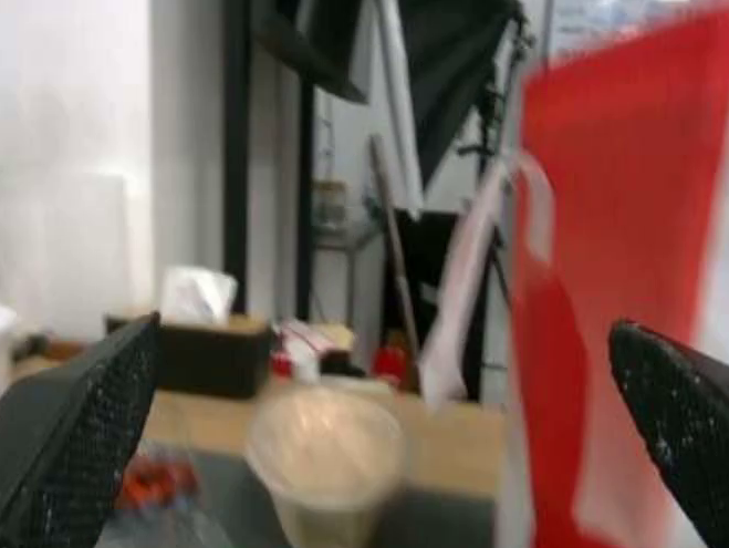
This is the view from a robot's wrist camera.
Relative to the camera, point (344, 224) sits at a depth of 1.98 meters.
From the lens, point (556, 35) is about 2.33 meters away.
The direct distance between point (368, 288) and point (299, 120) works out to 1.03 meters.
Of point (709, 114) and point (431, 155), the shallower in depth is point (709, 114).
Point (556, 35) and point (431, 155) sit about 1.31 meters from each other.
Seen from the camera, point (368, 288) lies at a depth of 2.38 meters.
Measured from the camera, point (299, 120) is 1.43 meters away.
